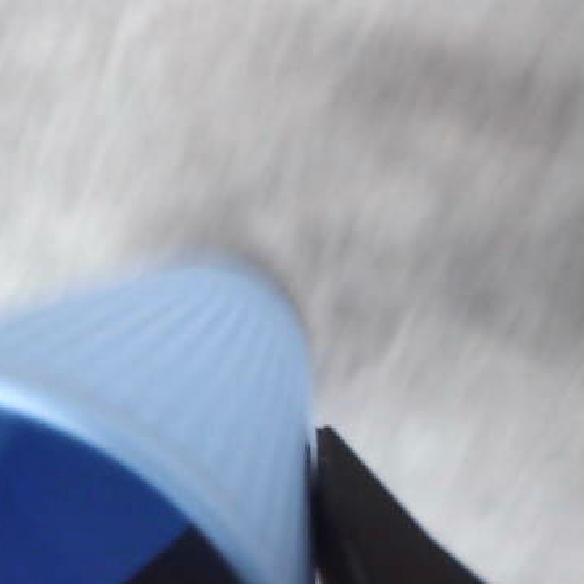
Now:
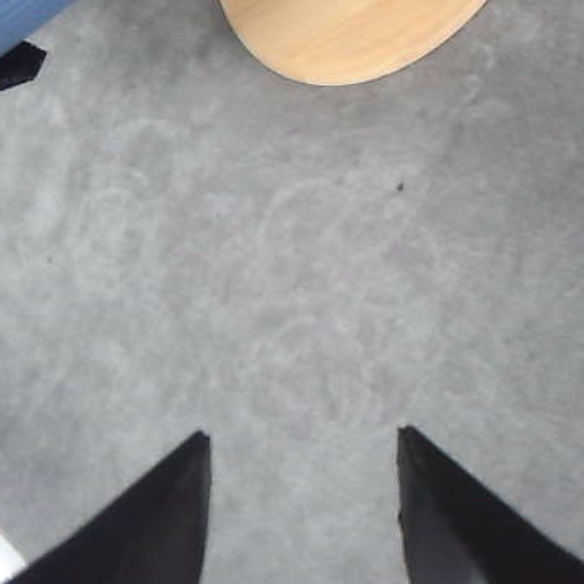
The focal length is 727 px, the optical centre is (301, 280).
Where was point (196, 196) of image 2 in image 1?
out of view
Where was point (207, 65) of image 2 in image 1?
out of view
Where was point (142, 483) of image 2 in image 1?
on the gripper
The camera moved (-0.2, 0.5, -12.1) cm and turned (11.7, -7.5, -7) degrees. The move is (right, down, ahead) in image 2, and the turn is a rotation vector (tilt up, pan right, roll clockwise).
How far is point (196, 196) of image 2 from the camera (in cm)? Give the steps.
Match in image 1: out of view, so can't triangulate
Estimated depth ≈ 34.7 cm
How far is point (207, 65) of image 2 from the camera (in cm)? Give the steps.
Match in image 1: out of view, so can't triangulate
Estimated depth ≈ 35.2 cm
